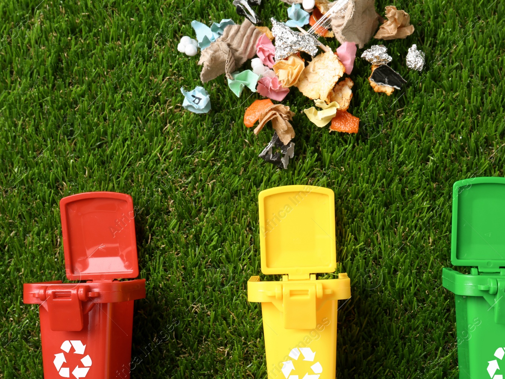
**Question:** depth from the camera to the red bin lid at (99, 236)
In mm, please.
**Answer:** The camera is 264mm from the red bin lid at (99, 236).

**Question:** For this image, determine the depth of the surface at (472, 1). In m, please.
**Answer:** It's 0.266m away.

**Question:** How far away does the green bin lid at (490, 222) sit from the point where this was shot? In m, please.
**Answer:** About 0.258m.

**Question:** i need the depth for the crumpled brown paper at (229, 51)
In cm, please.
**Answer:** 26.2cm from the camera.

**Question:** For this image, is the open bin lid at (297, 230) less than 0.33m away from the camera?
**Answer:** Yes

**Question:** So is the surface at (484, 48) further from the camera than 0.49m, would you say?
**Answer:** No

